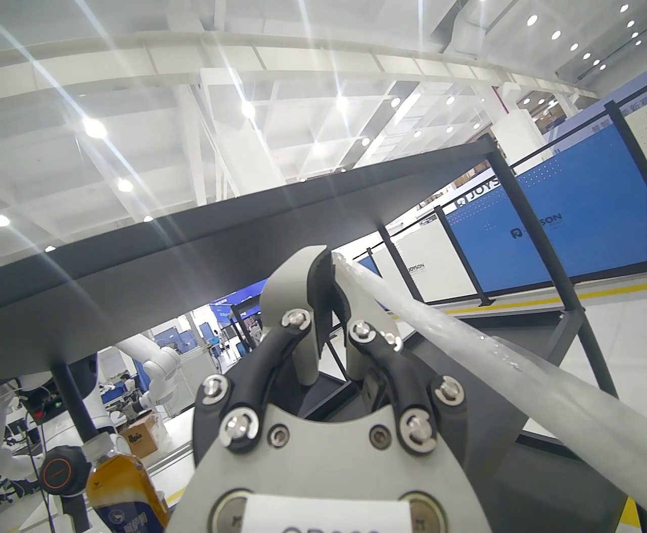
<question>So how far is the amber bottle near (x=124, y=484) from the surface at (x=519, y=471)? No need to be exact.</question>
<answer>about 29 in</answer>
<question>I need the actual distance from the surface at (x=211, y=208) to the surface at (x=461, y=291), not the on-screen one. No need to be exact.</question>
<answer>about 115 in</answer>
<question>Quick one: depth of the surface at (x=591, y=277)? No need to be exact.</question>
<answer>about 67 in</answer>
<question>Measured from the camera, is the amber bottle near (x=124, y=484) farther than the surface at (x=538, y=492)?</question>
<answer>no</answer>
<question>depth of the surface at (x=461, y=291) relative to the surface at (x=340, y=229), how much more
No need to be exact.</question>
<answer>about 88 in</answer>
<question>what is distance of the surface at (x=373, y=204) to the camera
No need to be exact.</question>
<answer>about 14 in</answer>
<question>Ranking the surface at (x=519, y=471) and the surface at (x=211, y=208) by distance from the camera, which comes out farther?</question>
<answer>the surface at (x=519, y=471)</answer>
